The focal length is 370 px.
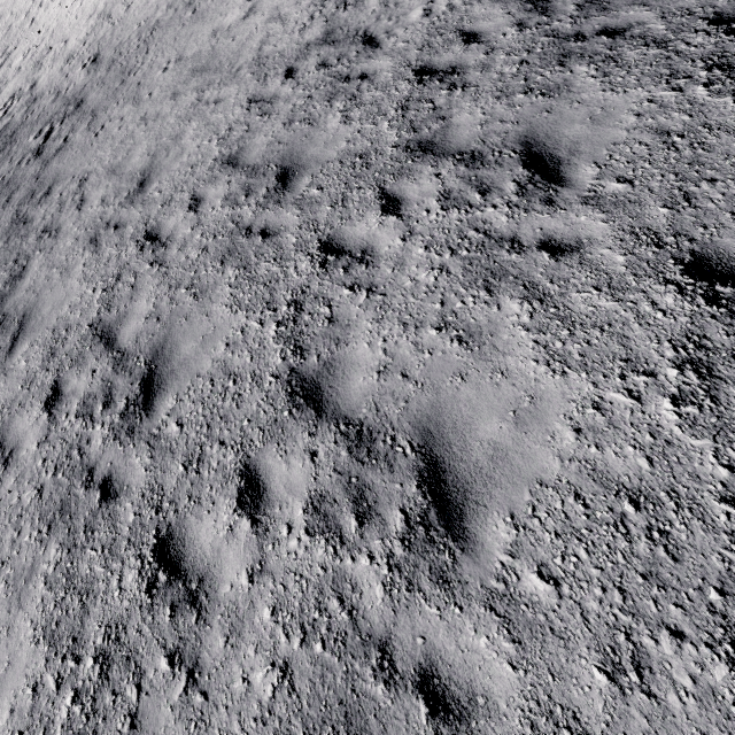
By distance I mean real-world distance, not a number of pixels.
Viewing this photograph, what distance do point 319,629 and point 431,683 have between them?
0.92 metres

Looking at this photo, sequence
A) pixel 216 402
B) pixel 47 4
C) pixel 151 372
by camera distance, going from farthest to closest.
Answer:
pixel 47 4
pixel 151 372
pixel 216 402

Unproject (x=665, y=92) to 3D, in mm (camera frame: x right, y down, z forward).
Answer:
(3614, -3336, 4457)

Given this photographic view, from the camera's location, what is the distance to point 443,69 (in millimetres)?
6348

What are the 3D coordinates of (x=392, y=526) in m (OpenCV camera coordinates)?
(0.21, 1.37, 3.16)

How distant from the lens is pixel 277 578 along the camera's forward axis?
327cm

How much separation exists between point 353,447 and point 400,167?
14.0 feet

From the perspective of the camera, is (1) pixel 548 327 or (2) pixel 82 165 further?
(2) pixel 82 165

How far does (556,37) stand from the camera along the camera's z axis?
570 centimetres

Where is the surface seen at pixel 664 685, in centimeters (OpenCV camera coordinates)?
(180, 193, 223)

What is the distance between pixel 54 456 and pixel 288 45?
10369mm

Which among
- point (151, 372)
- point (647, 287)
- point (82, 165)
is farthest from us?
point (82, 165)

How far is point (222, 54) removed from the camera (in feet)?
34.2

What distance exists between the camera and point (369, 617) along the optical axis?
2.90 meters

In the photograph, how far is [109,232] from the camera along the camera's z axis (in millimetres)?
7613

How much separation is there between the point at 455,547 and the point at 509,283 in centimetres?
266

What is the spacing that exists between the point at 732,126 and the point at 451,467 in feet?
15.5

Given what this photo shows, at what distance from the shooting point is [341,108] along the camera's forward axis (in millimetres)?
6895

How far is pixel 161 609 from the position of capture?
11.4ft

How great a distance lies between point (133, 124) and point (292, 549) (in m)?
12.3

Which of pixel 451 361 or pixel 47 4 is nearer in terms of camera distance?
pixel 451 361

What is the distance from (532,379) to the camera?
3363mm

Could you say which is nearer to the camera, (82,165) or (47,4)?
(82,165)
